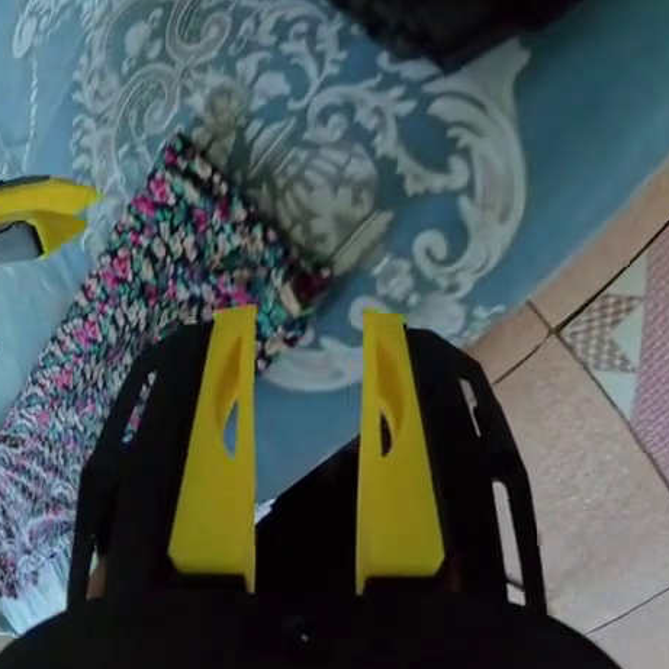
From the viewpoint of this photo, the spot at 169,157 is 19.7 cm away.
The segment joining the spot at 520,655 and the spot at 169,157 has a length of 23.8 cm.
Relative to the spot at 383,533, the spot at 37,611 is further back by 38.3 cm.
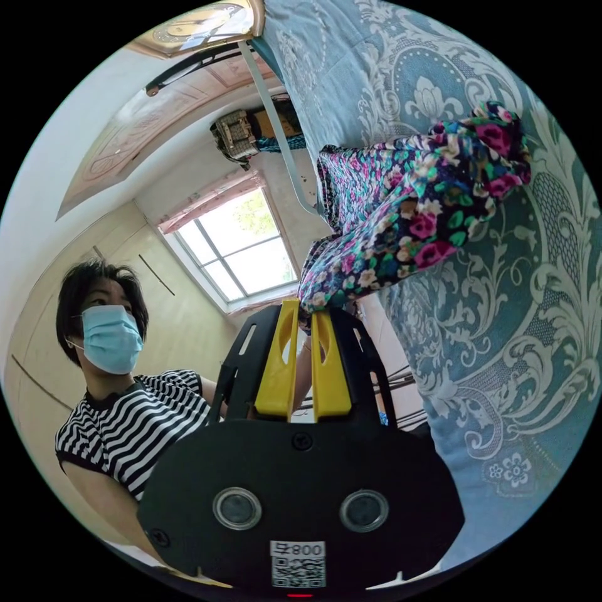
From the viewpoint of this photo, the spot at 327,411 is 5.9 cm away.
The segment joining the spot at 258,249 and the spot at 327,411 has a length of 288.8 cm.
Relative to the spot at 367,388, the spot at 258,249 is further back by 263.2 cm.
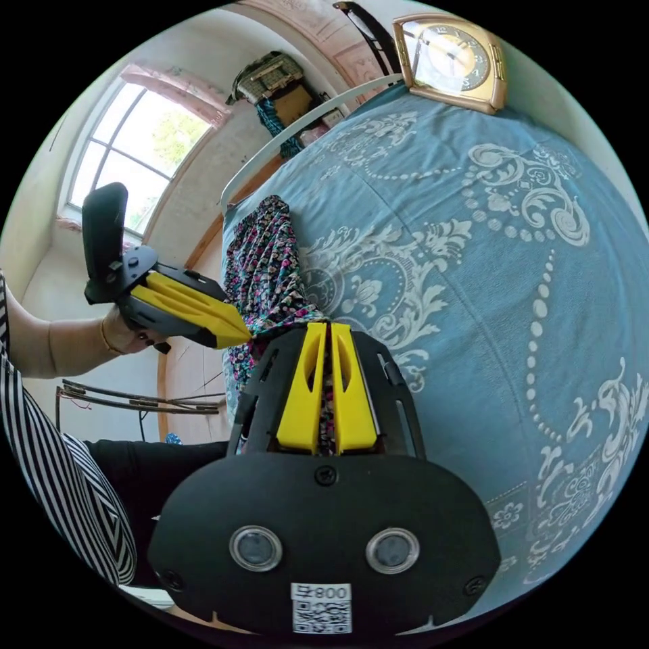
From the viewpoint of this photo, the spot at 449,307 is 15.8 cm away.
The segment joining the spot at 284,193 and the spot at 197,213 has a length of 227.5 cm.
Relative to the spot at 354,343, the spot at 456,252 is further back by 6.0 cm.
